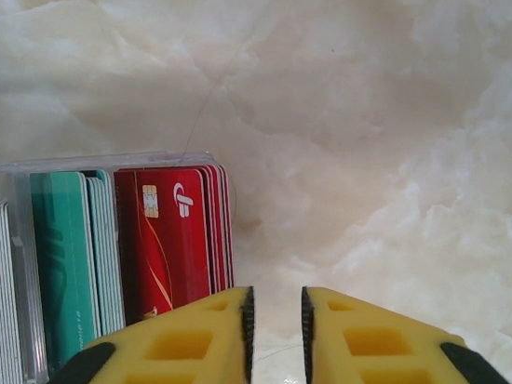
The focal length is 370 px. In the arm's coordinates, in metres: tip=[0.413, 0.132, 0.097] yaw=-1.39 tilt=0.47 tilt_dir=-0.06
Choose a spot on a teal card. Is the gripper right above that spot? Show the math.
Teal card: at (60, 192)
Going straight down, the gripper lands at: (256, 239)
Offset right in the picture: about -0.066 m
Offset up in the picture: about 0.027 m
Picture right, in the arm's axes = (cos(yaw), sin(yaw)) = (cos(-1.39), sin(-1.39)) = (0.180, -0.984)
Picture up, in the arm's axes = (-sin(yaw), cos(yaw)) = (0.984, 0.180)
Move = offset right * picture right + offset up * picture up = -0.066 * (0.180, -0.984) + 0.027 * (0.984, 0.180) = (0.015, 0.070) m
Target = tip + move = (0.413, 0.132) + (0.015, 0.070) = (0.428, 0.202) m
Distance to move = sqrt(0.015^2 + 0.070^2) = 0.072 m
Lined up (within 0.02 m)? 0.072 >= 0.02, so no
